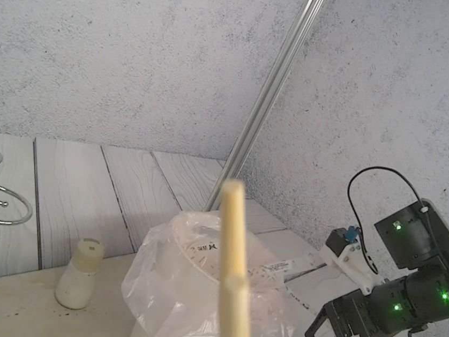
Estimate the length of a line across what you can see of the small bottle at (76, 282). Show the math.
True size ≈ 12.1 cm
Edges: (68, 308), (91, 238)
Size in the image = √((91 − 68)² + (308 − 238)²) = 74 px
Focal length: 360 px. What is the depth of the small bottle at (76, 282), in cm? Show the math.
Distance = focal length × true size ÷ size in the image = 360 × 12.1 ÷ 74 = 58.9 cm
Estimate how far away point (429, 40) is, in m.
0.705
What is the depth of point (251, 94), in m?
0.889
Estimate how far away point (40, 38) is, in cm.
50.0
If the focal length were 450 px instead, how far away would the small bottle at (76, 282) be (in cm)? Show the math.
Distance = focal length × true size ÷ size in the image = 450 × 12.1 ÷ 74 = 73.6 cm
